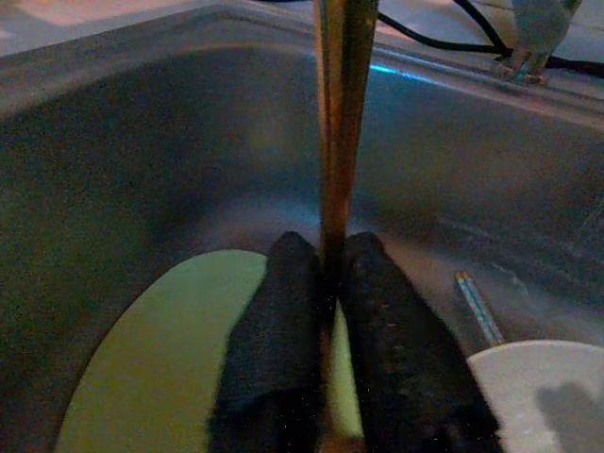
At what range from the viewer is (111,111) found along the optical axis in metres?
0.220

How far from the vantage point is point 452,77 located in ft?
0.950

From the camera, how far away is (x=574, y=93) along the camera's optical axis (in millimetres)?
287

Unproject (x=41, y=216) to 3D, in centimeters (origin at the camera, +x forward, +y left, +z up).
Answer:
(19.1, 13.1, 0.3)

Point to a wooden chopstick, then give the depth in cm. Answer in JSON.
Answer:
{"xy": [340, 113], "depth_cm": 7.1}

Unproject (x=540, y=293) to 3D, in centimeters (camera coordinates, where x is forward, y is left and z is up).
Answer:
(33.1, -20.8, -6.2)

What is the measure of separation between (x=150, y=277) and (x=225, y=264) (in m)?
0.056

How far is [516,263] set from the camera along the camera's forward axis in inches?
13.26

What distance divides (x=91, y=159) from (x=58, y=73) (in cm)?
4.6

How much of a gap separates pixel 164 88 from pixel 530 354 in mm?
292

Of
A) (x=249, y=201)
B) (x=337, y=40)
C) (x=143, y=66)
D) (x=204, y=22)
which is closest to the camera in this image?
(x=337, y=40)

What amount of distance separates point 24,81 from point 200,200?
149mm

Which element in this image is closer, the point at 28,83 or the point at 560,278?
the point at 28,83

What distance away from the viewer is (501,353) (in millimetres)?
252

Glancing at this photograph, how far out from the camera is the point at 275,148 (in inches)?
13.07

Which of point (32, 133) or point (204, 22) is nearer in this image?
point (32, 133)

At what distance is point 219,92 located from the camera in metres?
0.286

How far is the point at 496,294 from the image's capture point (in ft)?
1.109
